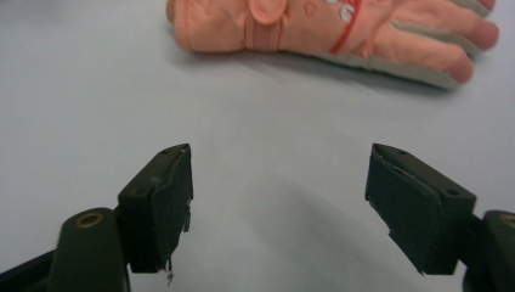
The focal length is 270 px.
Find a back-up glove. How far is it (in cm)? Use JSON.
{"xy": [408, 39], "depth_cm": 15.5}
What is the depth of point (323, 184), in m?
0.140
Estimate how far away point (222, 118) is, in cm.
16.1
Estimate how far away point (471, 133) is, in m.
0.154
